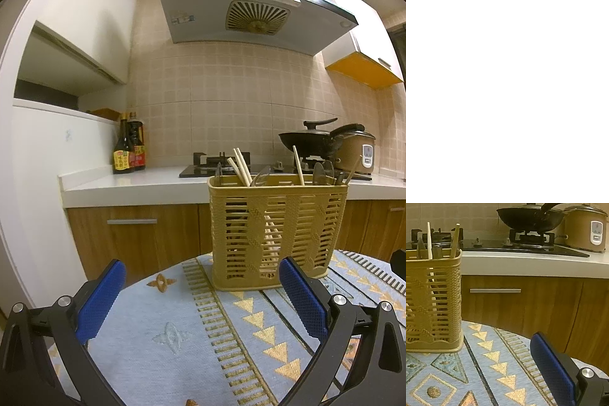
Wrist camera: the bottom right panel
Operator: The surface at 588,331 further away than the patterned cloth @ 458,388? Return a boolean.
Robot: True
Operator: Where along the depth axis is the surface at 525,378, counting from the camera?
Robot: 24.0 cm
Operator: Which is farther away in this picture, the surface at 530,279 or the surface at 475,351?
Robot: The surface at 530,279
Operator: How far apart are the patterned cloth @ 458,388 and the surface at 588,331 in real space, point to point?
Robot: 60.9 cm
